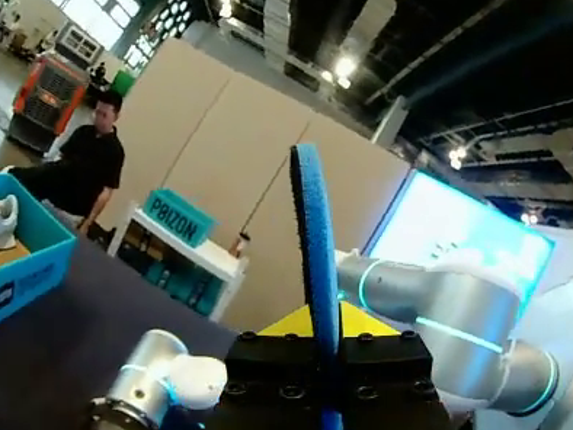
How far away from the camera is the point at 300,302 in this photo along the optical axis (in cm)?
216.5

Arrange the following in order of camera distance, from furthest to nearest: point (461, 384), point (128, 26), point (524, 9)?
point (128, 26) → point (524, 9) → point (461, 384)

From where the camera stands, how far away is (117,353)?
56.9cm

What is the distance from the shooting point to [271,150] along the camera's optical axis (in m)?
2.204

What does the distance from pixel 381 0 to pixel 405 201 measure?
395.1 cm

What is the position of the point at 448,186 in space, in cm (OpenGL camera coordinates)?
(100.0, 16.3, -171.3)

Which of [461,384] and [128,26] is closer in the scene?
[461,384]

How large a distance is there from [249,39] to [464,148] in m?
6.149

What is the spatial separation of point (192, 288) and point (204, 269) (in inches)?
5.47

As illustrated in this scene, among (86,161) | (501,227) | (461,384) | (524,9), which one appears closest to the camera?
(461,384)

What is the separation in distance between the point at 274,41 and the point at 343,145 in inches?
237.03

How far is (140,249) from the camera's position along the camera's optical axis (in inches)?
67.02

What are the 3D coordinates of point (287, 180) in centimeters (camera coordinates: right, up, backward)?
(0.4, 24.2, -218.1)

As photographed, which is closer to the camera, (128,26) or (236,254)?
(236,254)

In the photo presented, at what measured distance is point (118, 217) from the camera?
2254 mm

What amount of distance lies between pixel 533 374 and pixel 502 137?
679.2 cm

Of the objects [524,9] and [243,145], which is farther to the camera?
[524,9]

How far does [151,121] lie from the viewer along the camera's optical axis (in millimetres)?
2254

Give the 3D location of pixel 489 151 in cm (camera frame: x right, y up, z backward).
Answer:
(465.1, 139.8, -587.2)

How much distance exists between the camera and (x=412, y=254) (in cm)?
178.1

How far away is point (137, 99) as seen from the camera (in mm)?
2256

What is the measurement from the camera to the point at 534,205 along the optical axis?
585.9 cm

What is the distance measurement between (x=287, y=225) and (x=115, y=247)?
1.177m
